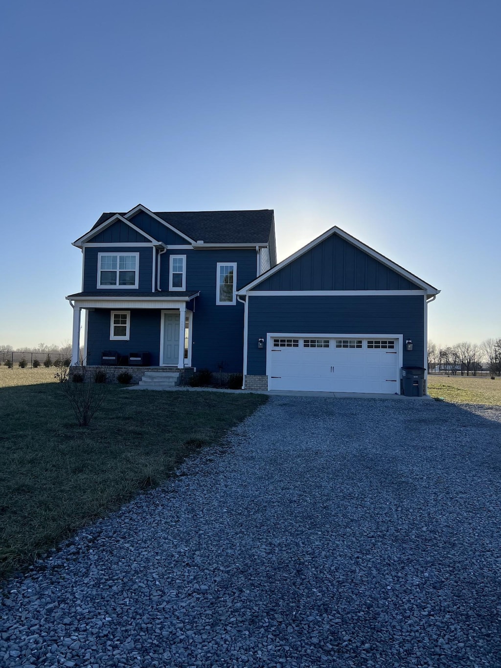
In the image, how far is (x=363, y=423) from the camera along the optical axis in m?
9.58

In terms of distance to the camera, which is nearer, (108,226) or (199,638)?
(199,638)

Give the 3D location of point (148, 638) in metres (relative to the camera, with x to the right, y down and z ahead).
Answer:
(-0.56, 1.67, 2.19)

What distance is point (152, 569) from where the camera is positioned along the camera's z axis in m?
2.94

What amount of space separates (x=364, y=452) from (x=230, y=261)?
13645mm

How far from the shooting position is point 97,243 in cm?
1909

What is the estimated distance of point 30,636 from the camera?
7.14 ft

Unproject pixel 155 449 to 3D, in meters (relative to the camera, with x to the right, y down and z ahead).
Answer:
(-1.53, 1.87, 6.48)

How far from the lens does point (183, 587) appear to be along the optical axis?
272 cm

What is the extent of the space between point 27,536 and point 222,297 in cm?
1601

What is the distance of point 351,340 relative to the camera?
639 inches

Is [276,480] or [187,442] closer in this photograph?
[276,480]

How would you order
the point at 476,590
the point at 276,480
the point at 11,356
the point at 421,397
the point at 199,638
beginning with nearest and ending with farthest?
the point at 199,638, the point at 476,590, the point at 276,480, the point at 421,397, the point at 11,356

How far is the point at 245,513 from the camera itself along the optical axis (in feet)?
13.5

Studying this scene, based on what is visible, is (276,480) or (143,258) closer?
(276,480)

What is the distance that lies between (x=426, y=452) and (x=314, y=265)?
1068cm

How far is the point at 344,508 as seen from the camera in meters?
4.32

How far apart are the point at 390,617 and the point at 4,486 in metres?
4.14

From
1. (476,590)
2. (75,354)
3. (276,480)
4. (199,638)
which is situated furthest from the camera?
(75,354)

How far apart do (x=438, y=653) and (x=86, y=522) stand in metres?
2.96

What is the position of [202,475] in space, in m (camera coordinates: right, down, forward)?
(-0.64, 1.89, 5.34)

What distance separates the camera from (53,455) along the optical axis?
228 inches

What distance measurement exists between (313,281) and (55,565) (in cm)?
1459
